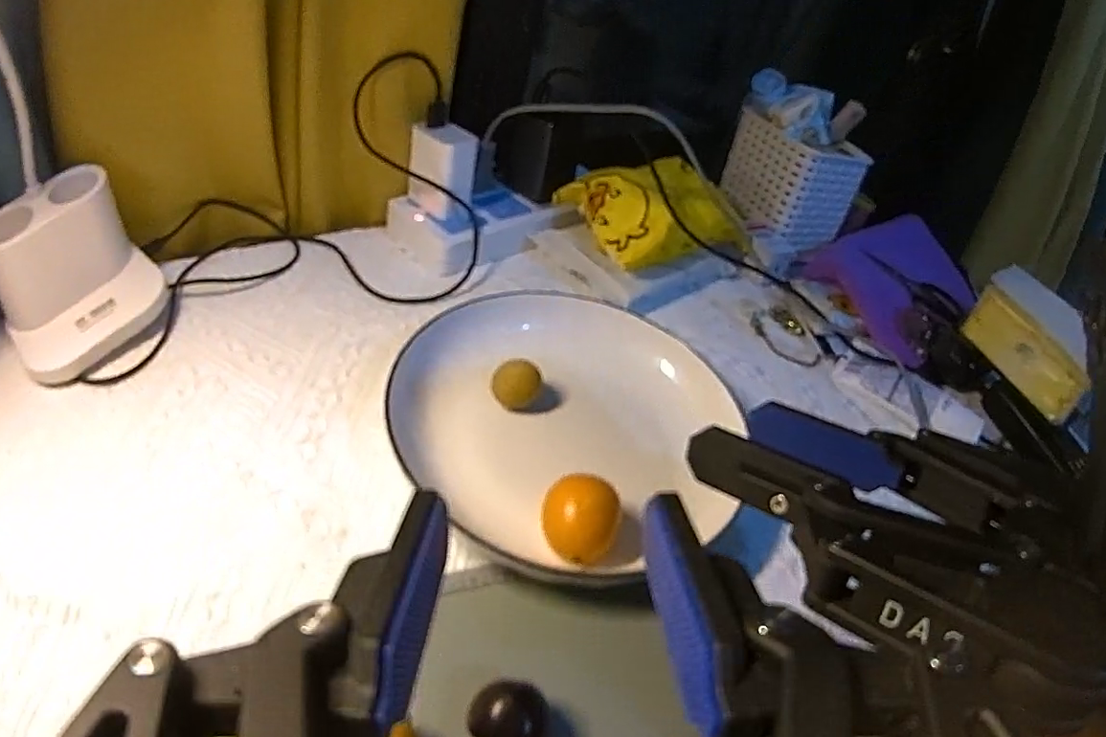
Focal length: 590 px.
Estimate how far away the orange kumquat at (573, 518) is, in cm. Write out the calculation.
Actual size ≈ 3.4 cm
Opposite edges: (539, 514), (622, 525)
Size in the image = √((622 - 539)² + (525 - 514)²) = 84 px
Depth = focal length · actual size / size in the image = 590 · 3.4 / 84 = 23.9 cm
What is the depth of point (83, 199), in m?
0.243
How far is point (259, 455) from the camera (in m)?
0.249
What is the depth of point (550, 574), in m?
0.207
